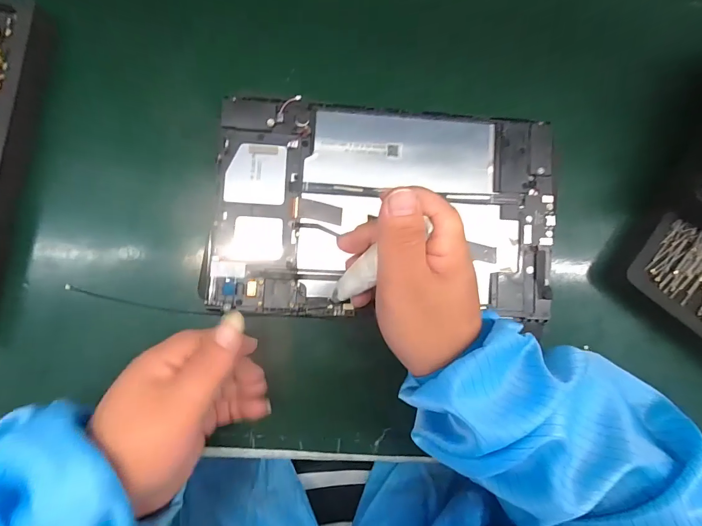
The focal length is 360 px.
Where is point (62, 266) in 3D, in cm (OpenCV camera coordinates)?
(-20.7, 0.2, 25.6)

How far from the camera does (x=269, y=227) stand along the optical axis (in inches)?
9.77

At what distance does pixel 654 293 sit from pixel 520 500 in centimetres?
19.2

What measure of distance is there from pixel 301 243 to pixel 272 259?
23mm

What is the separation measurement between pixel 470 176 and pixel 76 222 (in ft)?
1.476

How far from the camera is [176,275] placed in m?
0.267

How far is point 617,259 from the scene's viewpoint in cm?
28.2

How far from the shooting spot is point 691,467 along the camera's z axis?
17.2cm

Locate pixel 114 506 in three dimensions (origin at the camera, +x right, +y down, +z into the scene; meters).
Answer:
(-0.103, 0.106, 0.155)

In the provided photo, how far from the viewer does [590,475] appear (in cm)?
17.6

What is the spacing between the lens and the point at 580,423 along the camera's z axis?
186mm

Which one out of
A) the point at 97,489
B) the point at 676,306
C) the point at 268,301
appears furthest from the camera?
the point at 676,306

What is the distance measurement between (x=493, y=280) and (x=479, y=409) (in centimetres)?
10.9

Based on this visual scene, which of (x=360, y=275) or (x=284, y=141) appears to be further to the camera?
(x=284, y=141)

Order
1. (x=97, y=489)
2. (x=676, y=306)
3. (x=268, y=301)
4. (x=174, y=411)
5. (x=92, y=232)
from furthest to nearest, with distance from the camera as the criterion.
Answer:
(x=92, y=232) → (x=676, y=306) → (x=268, y=301) → (x=174, y=411) → (x=97, y=489)

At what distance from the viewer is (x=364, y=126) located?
10.09 inches

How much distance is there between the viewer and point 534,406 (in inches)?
6.86

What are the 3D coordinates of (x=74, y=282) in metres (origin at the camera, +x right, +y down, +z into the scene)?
(-0.199, 0.014, 0.256)

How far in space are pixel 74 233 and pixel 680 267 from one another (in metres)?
0.606

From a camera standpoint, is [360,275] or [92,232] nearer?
[360,275]

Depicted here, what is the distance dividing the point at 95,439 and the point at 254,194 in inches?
6.40

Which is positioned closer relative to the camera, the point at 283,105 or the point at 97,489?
the point at 97,489

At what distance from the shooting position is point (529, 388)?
0.598ft
